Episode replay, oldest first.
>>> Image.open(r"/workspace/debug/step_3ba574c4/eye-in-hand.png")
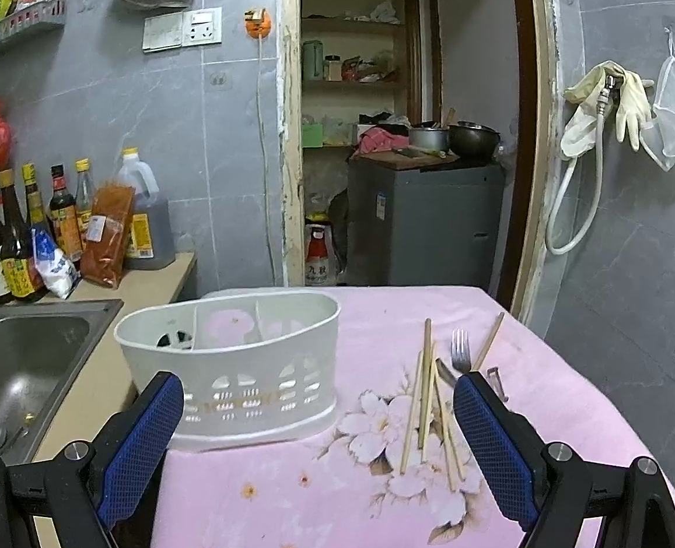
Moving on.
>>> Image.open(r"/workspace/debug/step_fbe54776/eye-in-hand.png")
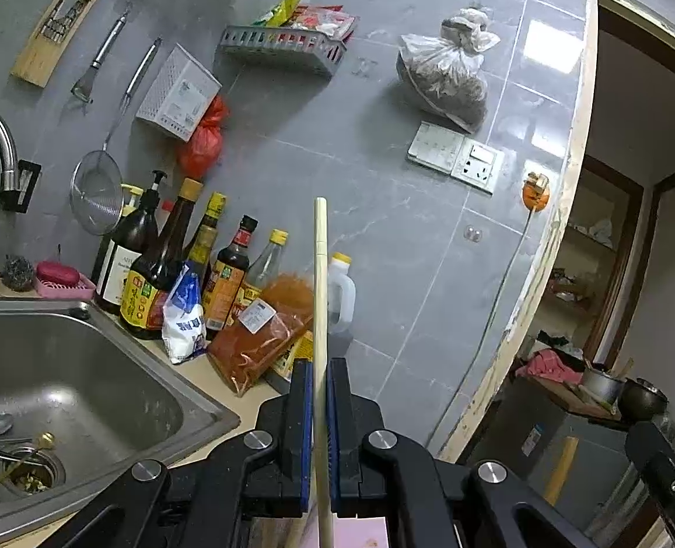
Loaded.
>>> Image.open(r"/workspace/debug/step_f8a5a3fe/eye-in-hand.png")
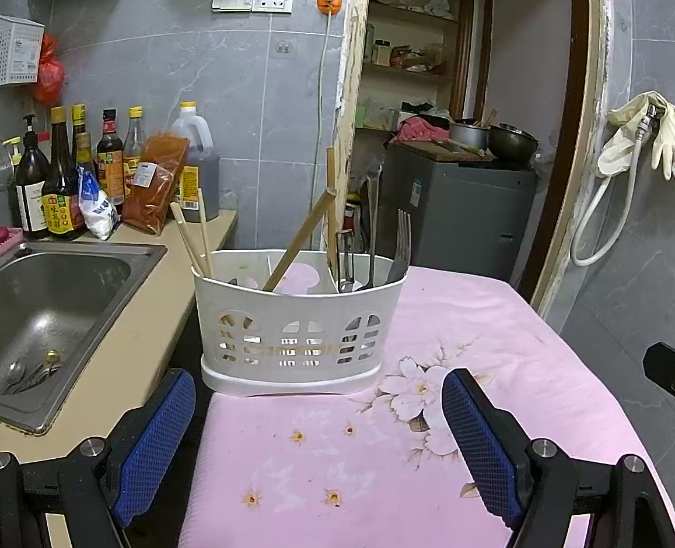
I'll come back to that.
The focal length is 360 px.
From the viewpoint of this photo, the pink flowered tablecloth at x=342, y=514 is 22.3cm away.
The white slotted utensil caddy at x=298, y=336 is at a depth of 29.5cm.
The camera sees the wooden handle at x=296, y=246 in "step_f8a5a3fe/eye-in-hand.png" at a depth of 23.7cm.
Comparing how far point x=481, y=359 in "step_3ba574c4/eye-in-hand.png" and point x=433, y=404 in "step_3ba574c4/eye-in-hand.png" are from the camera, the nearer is point x=433, y=404 in "step_3ba574c4/eye-in-hand.png".
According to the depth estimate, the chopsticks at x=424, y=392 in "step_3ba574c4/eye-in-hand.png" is 36.8cm from the camera.
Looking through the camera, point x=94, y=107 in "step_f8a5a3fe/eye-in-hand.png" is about 62.6cm away.
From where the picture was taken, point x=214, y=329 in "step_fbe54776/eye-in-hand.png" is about 63.6cm away.
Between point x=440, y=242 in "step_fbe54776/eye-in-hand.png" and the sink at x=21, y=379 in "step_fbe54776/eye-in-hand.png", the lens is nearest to the sink at x=21, y=379 in "step_fbe54776/eye-in-hand.png".
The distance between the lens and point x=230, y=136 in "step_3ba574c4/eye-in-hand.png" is 68.1cm.
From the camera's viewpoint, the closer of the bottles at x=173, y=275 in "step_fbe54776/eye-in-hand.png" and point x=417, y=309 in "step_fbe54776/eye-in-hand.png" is the bottles at x=173, y=275 in "step_fbe54776/eye-in-hand.png".
